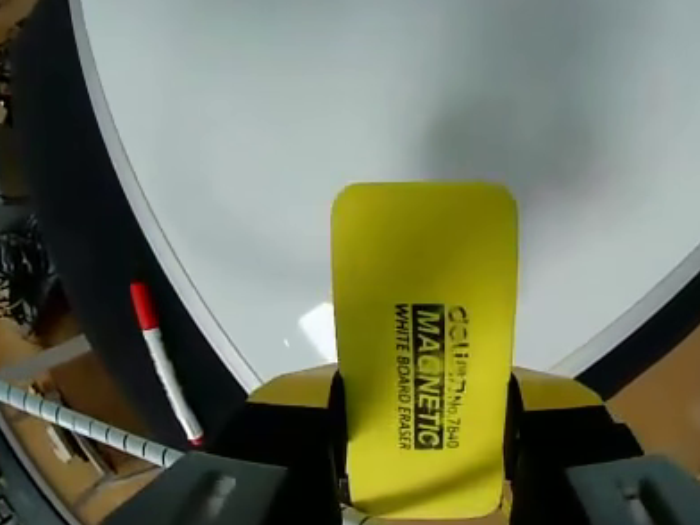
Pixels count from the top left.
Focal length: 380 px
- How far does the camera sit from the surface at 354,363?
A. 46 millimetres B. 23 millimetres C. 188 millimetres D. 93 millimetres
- D
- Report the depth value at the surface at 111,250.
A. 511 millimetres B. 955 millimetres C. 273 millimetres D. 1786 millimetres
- C
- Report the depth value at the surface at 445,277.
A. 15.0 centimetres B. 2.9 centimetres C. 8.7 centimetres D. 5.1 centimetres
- C
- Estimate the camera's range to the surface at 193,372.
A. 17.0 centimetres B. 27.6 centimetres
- B
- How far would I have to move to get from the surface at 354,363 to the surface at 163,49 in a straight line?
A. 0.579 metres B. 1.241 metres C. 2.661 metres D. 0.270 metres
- D
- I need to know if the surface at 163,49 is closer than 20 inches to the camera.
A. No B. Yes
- B
